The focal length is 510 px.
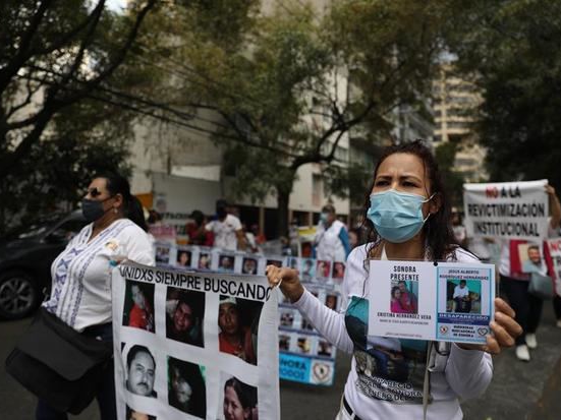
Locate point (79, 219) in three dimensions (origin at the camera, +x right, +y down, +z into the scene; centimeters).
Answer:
(-338, 15, 854)

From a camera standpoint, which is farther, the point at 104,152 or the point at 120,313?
the point at 104,152

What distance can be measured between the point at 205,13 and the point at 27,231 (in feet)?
28.6

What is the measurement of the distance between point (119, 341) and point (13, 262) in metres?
5.90

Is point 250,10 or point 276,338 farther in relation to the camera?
point 250,10

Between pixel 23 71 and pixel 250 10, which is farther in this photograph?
pixel 250 10

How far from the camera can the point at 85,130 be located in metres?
15.2

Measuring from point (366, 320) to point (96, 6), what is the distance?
8972 millimetres

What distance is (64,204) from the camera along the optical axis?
14455 mm

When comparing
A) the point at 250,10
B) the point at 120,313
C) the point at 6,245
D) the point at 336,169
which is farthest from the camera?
the point at 336,169

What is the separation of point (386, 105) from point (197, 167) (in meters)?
9.49

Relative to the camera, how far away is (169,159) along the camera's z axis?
1983 centimetres

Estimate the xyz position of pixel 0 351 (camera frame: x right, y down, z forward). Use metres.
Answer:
(-3.18, 1.61, 5.73)

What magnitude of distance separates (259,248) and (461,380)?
34.4ft

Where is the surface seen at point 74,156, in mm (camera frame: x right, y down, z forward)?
(-5513, -1446, 13559)

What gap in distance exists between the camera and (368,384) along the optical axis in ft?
5.67

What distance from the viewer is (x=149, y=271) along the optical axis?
2.44 meters

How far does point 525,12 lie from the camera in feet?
40.6

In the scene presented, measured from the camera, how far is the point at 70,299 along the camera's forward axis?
2576 millimetres

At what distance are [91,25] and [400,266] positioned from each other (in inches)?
395

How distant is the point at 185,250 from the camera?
7.46 meters

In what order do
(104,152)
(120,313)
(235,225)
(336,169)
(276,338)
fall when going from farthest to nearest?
(336,169)
(104,152)
(235,225)
(120,313)
(276,338)

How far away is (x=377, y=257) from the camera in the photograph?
194cm
